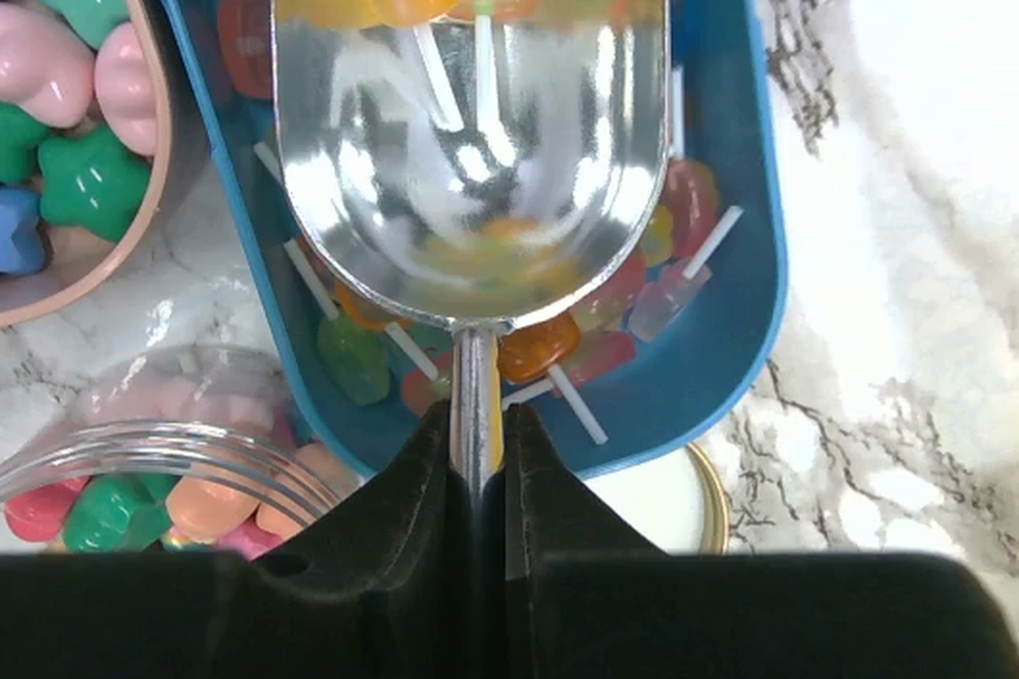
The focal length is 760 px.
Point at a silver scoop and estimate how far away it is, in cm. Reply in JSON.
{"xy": [475, 224], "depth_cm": 11.2}
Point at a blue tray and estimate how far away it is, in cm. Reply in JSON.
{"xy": [689, 377], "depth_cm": 17.1}
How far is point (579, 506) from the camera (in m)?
0.094
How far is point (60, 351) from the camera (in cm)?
17.4
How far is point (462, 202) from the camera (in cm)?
11.1
